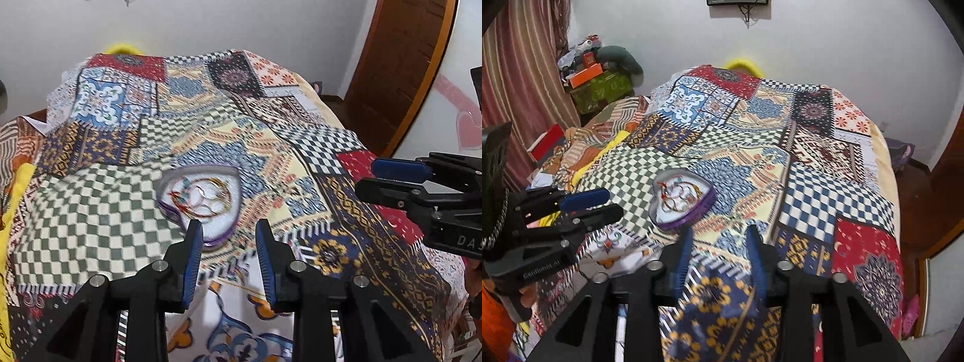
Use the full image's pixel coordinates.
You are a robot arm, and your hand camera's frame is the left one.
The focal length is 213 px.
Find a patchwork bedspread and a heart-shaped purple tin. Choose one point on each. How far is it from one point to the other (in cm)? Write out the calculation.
Patchwork bedspread: pixel (98, 219), depth ≈ 21.5 cm
Heart-shaped purple tin: pixel (200, 197), depth ≈ 23.5 cm
Gap in the image plane ≈ 12.8 cm
Depth gap = 23.5 - 21.5 = 2.0 cm
Total distance = sqrt(gap in the image plane^2 + depth gap^2) = sqrt(12.8^2 + 2.0^2) = 13.0 cm
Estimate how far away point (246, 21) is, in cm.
116.0
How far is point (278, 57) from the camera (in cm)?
145.5
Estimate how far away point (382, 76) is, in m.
1.404
